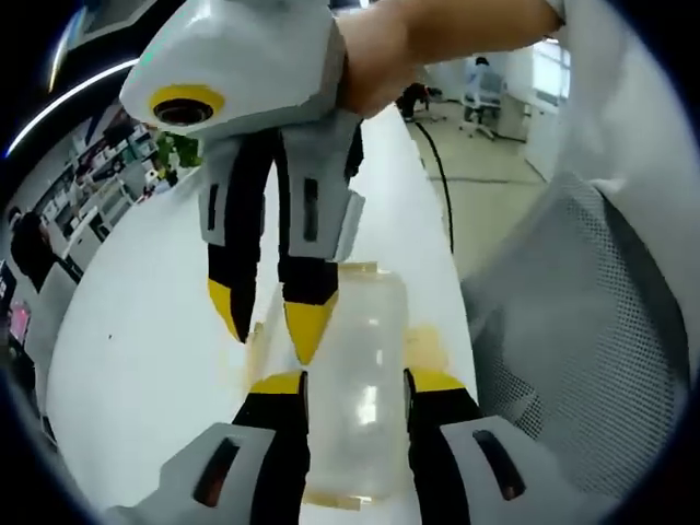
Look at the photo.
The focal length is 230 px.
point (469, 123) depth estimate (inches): 102
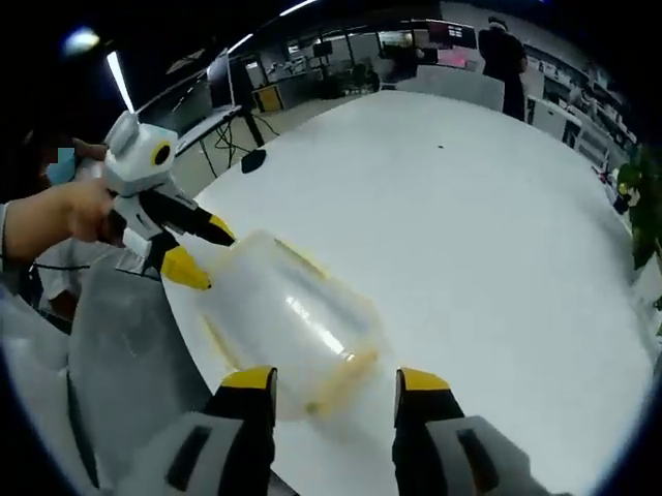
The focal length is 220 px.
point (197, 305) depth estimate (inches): 11
